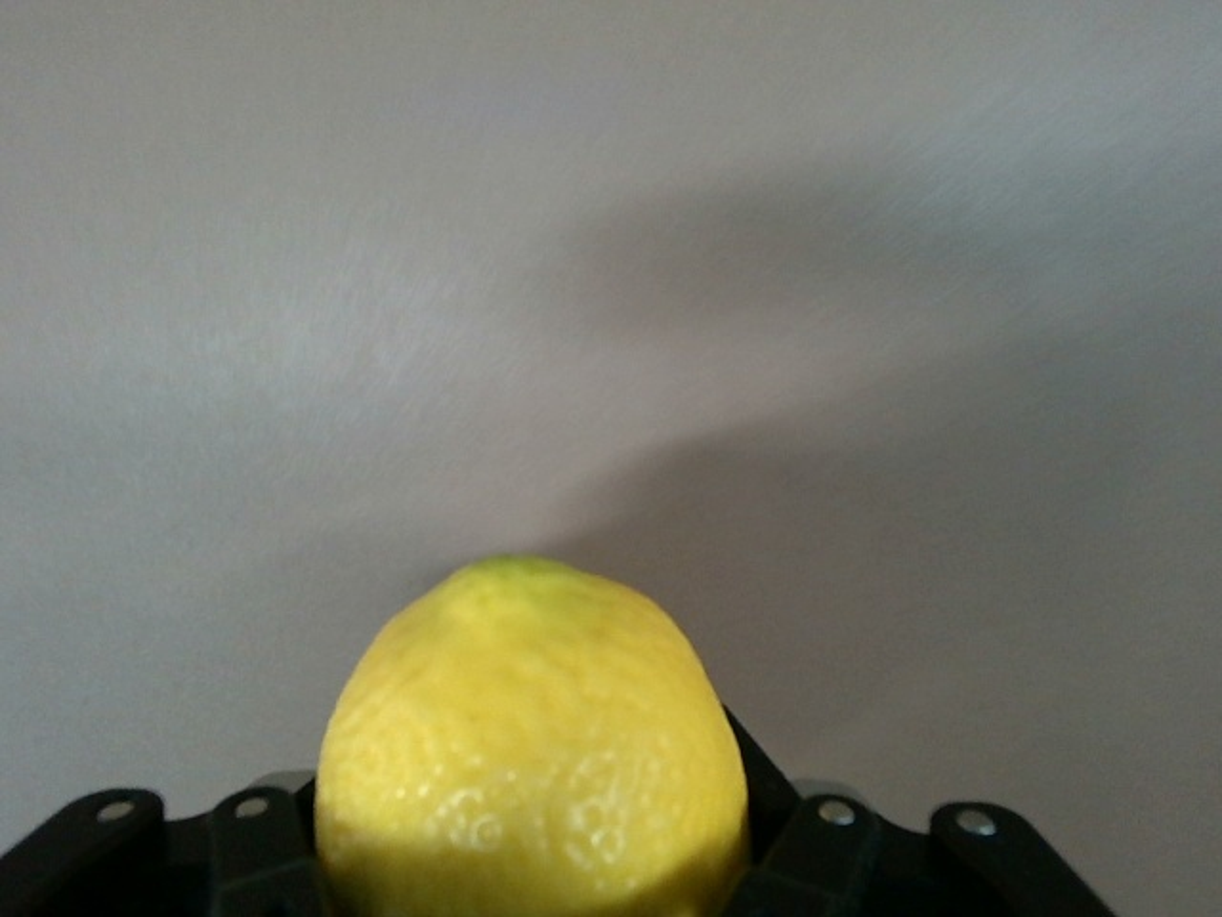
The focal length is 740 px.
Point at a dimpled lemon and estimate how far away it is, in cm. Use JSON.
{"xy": [531, 759], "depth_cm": 8.5}
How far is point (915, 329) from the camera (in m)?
0.180
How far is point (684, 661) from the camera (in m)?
0.107
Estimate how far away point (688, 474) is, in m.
0.189
